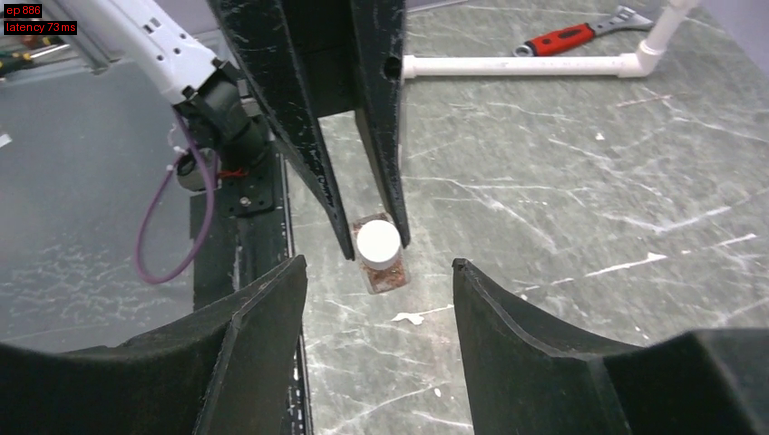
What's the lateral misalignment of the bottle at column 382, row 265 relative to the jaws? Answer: 0.2 cm to the right
